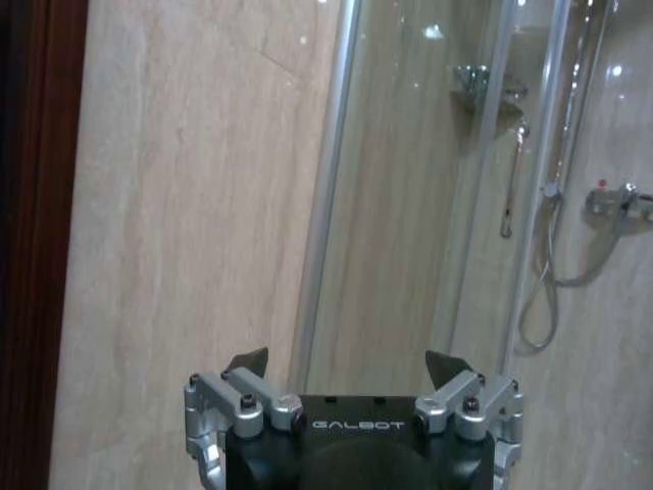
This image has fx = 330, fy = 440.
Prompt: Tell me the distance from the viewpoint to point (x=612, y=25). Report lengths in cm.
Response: About 109.9 centimetres

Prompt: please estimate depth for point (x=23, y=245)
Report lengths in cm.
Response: About 47.0 centimetres

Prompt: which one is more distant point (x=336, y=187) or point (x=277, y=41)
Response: Point (x=336, y=187)

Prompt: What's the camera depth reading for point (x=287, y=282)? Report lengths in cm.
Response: About 81.5 centimetres

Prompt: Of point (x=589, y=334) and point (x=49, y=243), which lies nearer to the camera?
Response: Point (x=49, y=243)

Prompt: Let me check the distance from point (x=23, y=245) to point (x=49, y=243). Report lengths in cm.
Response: About 2.8 centimetres

